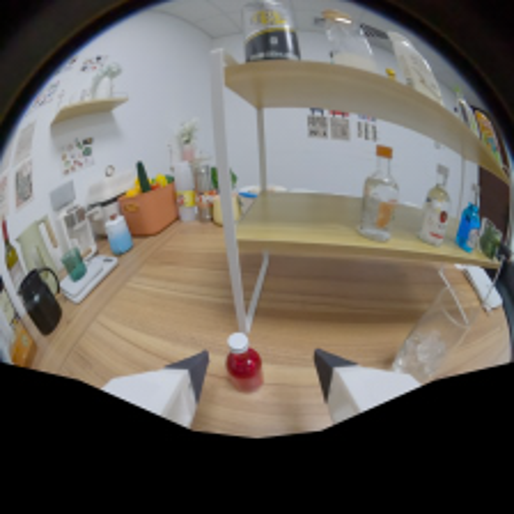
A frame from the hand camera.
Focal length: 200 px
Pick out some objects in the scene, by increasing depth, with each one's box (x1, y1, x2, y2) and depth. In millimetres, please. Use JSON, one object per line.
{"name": "clear glass bottle", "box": [358, 145, 399, 241], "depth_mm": 154}
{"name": "red liquid bottle", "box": [225, 333, 264, 392], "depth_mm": 171}
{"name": "blue white bottle", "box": [106, 213, 133, 255], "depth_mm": 481}
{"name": "orange basket", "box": [117, 184, 179, 236], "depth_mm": 556}

